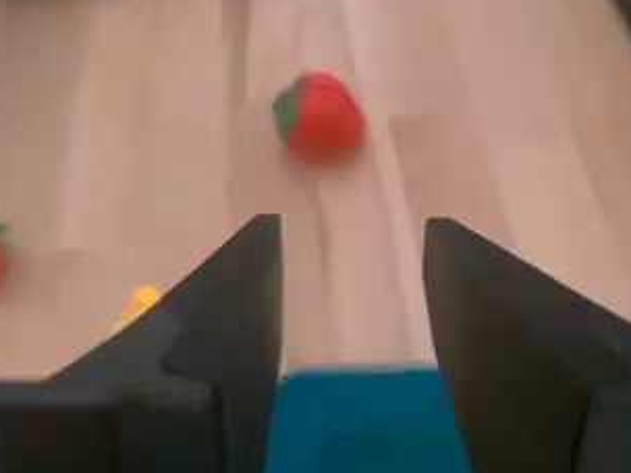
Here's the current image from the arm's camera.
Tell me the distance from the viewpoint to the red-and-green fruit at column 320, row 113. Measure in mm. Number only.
345
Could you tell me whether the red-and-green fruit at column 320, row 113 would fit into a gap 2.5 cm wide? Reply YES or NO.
NO
